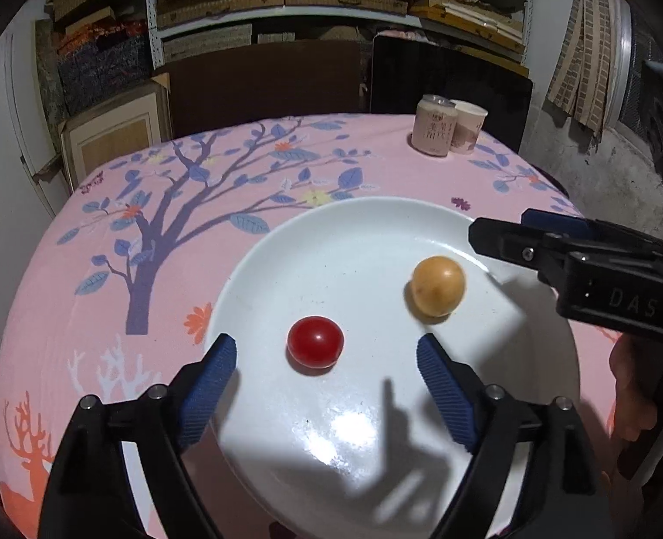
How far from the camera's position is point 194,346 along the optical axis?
0.539 ft

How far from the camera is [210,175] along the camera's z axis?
1.012 feet

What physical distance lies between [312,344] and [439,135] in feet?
1.187

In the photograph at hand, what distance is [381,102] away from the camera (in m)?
0.979

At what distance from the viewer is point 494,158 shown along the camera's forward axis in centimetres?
39.1

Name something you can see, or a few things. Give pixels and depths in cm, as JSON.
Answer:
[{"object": "white plate", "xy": [373, 469], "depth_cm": 11.7}]

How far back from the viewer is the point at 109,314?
0.168m

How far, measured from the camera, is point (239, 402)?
0.404 feet

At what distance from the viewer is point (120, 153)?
823 millimetres

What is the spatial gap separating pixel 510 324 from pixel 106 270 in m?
0.369

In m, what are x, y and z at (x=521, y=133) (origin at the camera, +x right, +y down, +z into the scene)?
(1.162, -0.819, 1.169)

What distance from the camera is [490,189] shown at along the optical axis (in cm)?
32.2

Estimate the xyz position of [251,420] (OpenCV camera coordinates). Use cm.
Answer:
(-4.2, 8.0, 12.1)

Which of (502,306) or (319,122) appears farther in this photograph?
(319,122)

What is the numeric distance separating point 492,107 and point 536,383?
1468mm

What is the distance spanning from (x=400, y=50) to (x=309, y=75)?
1.330ft

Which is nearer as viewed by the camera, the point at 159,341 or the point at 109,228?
the point at 159,341

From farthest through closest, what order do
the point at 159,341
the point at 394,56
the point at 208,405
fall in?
1. the point at 394,56
2. the point at 159,341
3. the point at 208,405
